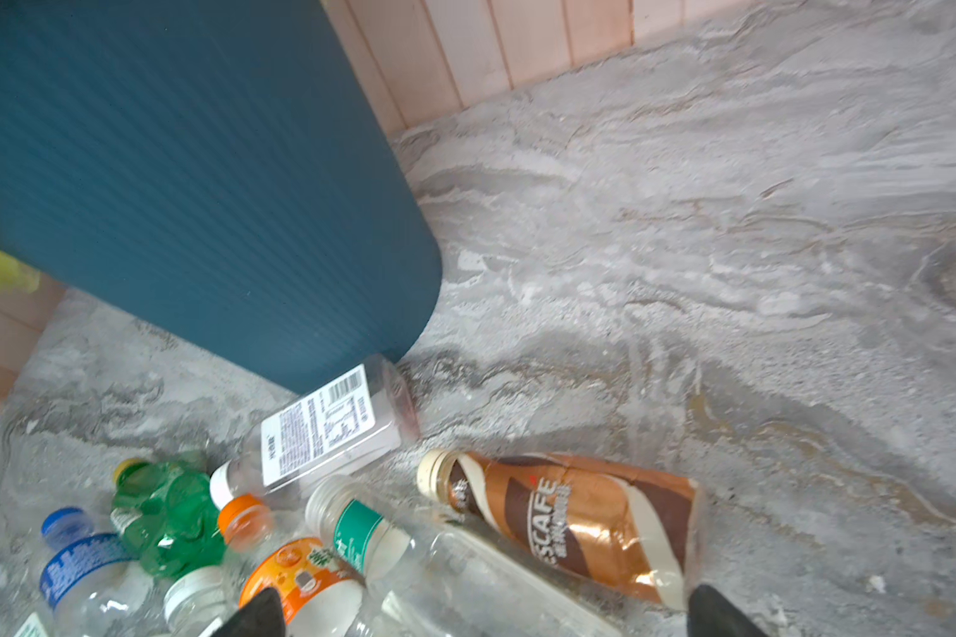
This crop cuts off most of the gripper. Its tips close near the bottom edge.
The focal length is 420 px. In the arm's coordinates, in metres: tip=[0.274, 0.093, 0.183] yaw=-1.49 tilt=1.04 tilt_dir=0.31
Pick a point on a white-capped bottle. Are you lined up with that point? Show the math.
White-capped bottle: pixel (351, 421)
Spot straight below the gripper: (593, 621)
Gap right in the picture ≈ -0.145 m
Gap up in the picture ≈ 0.117 m
Picture right, in the arm's axes = (cos(yaw), sin(yaw)) = (cos(-1.49), sin(-1.49)) = (0.081, -0.997)
Picture up, in the arm's axes = (-sin(yaw), cos(yaw)) = (0.997, 0.081)
Move = gap right × picture right + gap up × picture up = -0.145 × (0.081, -0.997) + 0.117 × (0.997, 0.081) = (0.105, 0.154) m
Target = tip + move = (0.274, 0.093) + (0.105, 0.154) = (0.379, 0.247) m
Distance to move = √(0.105² + 0.154²) = 0.186 m
Lined up (within 0.02 m)? 0.186 ≥ 0.02, so no
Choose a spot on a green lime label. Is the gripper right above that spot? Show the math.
Green lime label: pixel (359, 522)
Spot straight below the gripper: (593, 621)
Gap right in the picture ≈ -0.123 m
Gap up in the picture ≈ 0.050 m
Picture right, in the arm's axes = (cos(yaw), sin(yaw)) = (cos(-1.49), sin(-1.49)) = (0.081, -0.997)
Picture up, in the arm's axes = (-sin(yaw), cos(yaw)) = (0.997, 0.081)
Move = gap right × picture right + gap up × picture up = -0.123 × (0.081, -0.997) + 0.050 × (0.997, 0.081) = (0.040, 0.127) m
Target = tip + move = (0.274, 0.093) + (0.040, 0.127) = (0.314, 0.220) m
Distance to move = √(0.040² + 0.127²) = 0.133 m
Lined up (within 0.02 m)? 0.133 ≥ 0.02, so no
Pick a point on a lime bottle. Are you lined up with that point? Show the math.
Lime bottle: pixel (165, 514)
Spot straight below the gripper: (593, 621)
Gap right in the picture ≈ -0.305 m
Gap up in the picture ≈ 0.072 m
Picture right, in the arm's axes = (cos(yaw), sin(yaw)) = (cos(-1.49), sin(-1.49)) = (0.081, -0.997)
Picture up, in the arm's axes = (-sin(yaw), cos(yaw)) = (0.997, 0.081)
Move = gap right × picture right + gap up × picture up = -0.305 × (0.081, -0.997) + 0.072 × (0.997, 0.081) = (0.047, 0.310) m
Target = tip + move = (0.274, 0.093) + (0.047, 0.310) = (0.321, 0.403) m
Distance to move = √(0.047² + 0.310²) = 0.314 m
Lined up (within 0.02 m)? 0.314 ≥ 0.02, so no
